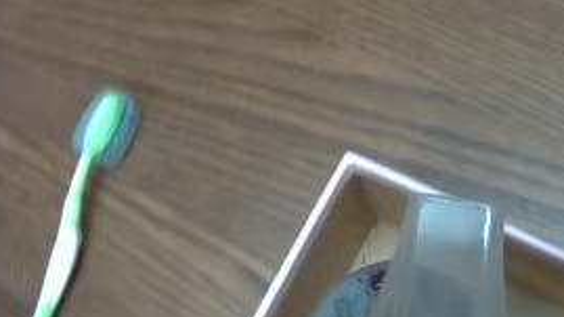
If you stretched a string from the surface at (66, 148) straight to the surface at (556, 116), how long would it be?
(1) 13cm (2) 26cm (3) 7cm
2
If you stretched a string from the surface at (453, 3) straight to the surface at (298, 175), how long would it be?
(1) 7cm (2) 12cm
2
If you stretched a string from the surface at (317, 168) straight to the surface at (116, 106), how long would it be?
(1) 11cm (2) 21cm
1
Does the gap between the lens and the surface at (116, 106) exceed 79cm?
(1) Yes (2) No
2
How far into the scene is the surface at (556, 116), counting from the camera?
(1) 33cm (2) 19cm
1
camera to the surface at (317, 168) distance pls
(1) 16cm (2) 35cm (3) 74cm
2
Tell me how far into the scene the surface at (298, 175) sits, measured from the camera.
(1) 35cm (2) 23cm
1
Camera-to-surface at (502, 103) range?
(1) 71cm (2) 34cm
2
